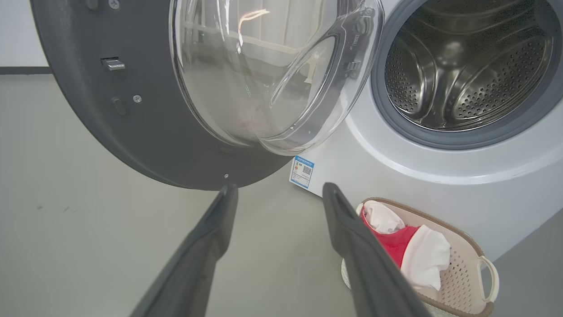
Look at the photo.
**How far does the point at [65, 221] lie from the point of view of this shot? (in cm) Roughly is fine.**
From the lens, the point at [65, 221] is about 50 cm away.

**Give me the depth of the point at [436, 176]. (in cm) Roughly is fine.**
In camera coordinates, the point at [436, 176] has a depth of 50 cm.

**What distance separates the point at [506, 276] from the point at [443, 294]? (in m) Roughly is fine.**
The point at [506, 276] and the point at [443, 294] sit about 0.16 m from each other.

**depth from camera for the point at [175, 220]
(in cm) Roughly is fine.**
The point at [175, 220] sits 55 cm from the camera.

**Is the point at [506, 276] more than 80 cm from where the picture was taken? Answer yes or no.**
No.

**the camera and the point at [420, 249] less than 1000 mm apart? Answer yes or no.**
Yes.

